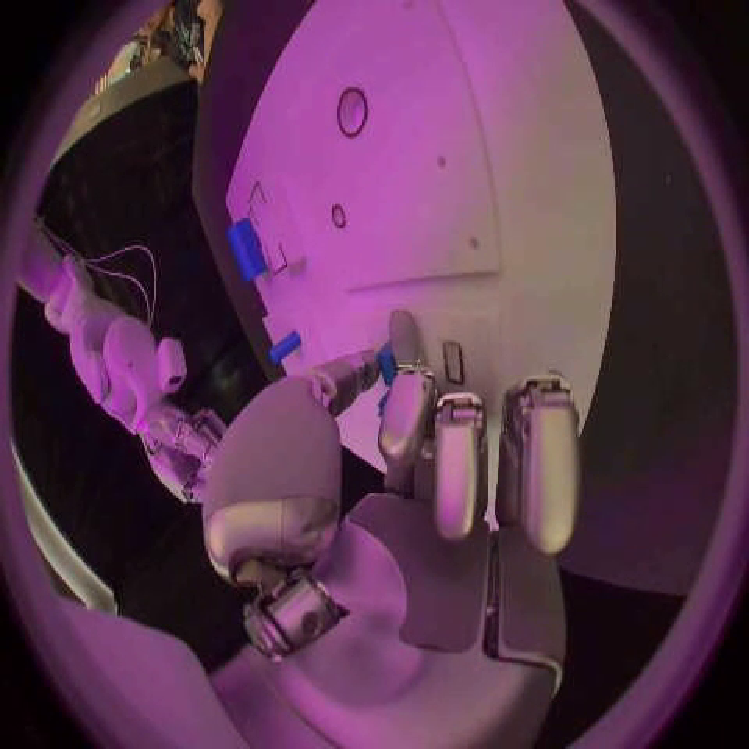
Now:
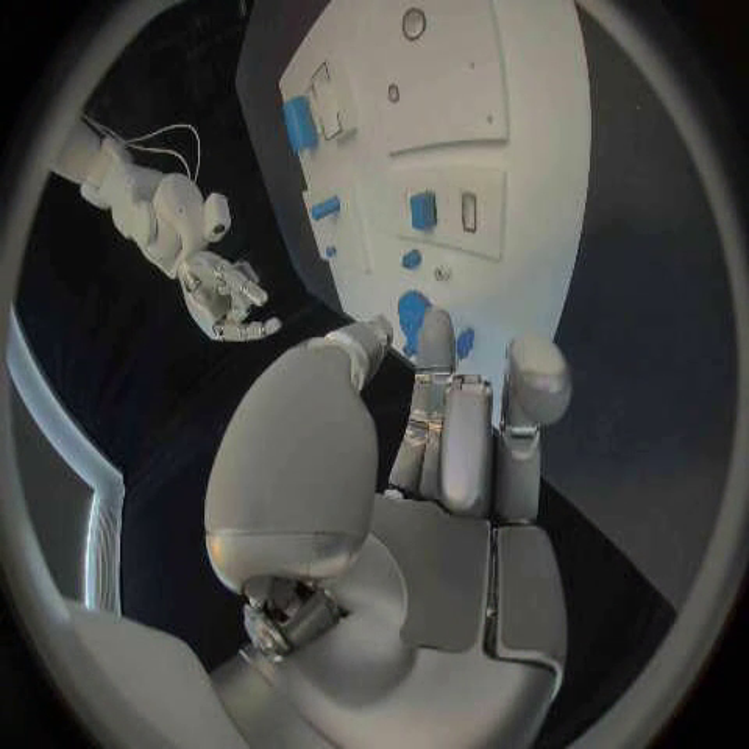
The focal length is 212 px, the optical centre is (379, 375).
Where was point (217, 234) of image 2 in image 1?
[174, 385]
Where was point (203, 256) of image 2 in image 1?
[162, 412]
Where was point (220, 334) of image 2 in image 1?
[191, 497]
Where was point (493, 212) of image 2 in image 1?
[485, 362]
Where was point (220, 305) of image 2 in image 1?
[187, 465]
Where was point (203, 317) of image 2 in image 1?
[170, 479]
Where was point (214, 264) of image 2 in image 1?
[173, 425]
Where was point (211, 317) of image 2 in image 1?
[178, 480]
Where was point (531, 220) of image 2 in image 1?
[534, 366]
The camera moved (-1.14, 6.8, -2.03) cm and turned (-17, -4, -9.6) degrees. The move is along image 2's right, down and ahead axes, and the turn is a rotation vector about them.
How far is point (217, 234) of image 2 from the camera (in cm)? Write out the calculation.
In image 1: (174, 385)
Lens distortion: too large to triangulate
Depth ≈ 23.1 cm
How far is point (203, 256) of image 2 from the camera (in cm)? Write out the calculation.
In image 1: (162, 412)
Lens distortion: too large to triangulate
Depth ≈ 22.0 cm
